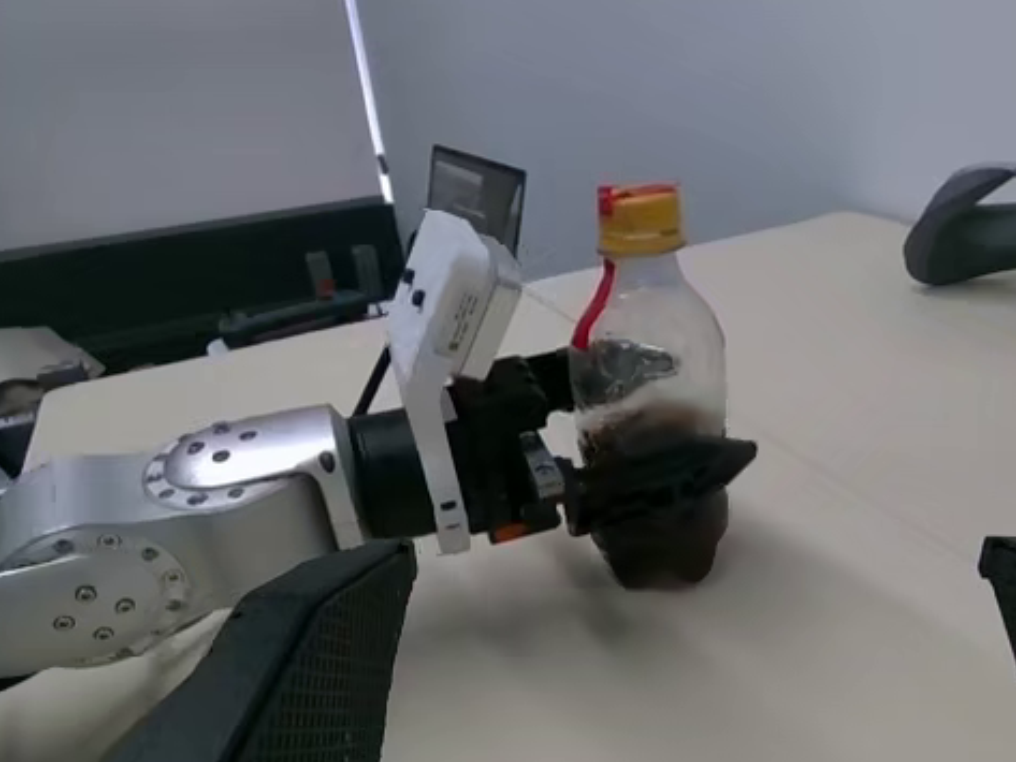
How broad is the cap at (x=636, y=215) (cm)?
2.8
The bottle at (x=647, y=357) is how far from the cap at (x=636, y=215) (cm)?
4.8
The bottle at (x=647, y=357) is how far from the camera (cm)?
30.3
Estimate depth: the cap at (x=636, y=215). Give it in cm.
29.1
